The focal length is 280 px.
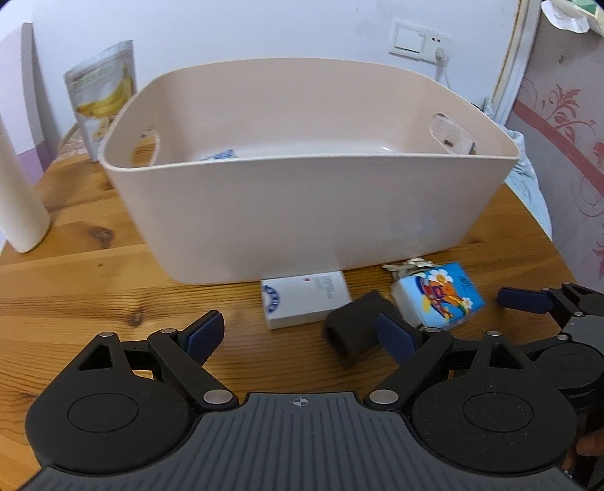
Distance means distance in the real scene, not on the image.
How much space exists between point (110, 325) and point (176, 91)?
0.745 feet

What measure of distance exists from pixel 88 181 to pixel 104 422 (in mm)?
363

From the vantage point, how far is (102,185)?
282 millimetres

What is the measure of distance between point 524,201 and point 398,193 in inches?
20.52

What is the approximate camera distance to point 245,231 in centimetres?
15.2

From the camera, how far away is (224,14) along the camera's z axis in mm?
381

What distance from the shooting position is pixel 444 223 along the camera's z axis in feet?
0.62

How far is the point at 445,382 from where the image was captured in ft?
0.20

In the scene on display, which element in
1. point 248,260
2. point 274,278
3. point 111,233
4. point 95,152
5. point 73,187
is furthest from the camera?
point 95,152

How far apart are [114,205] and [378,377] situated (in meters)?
0.30

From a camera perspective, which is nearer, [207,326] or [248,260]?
[207,326]

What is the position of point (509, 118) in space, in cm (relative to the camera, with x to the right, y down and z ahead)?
(62.1, -38.3, 60.0)

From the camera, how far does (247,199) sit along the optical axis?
13.2 centimetres

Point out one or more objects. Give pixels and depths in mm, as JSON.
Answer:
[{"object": "black block", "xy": [350, 328], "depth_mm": 155}, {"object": "white flat carton", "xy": [304, 298], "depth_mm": 191}]

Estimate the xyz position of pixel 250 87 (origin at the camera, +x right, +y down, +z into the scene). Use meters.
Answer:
(-0.053, -0.169, 0.261)

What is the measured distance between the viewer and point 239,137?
0.993 ft

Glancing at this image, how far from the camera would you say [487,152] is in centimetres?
19.9

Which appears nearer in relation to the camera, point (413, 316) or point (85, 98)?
point (413, 316)
